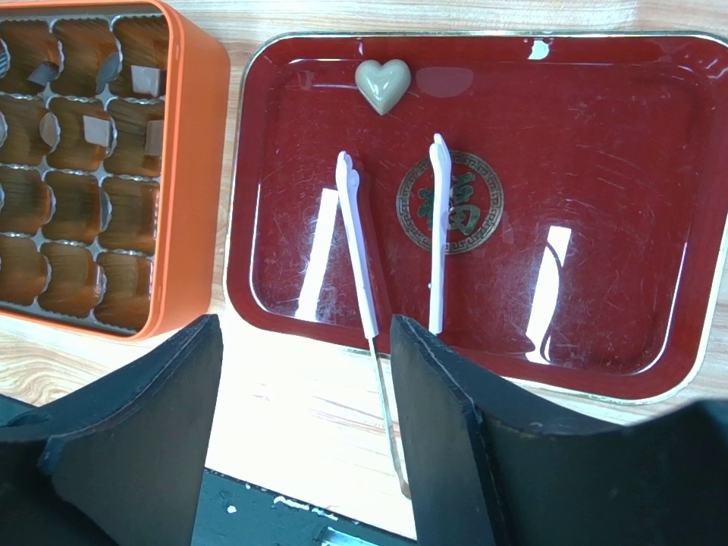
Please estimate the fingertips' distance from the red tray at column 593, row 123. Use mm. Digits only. 190
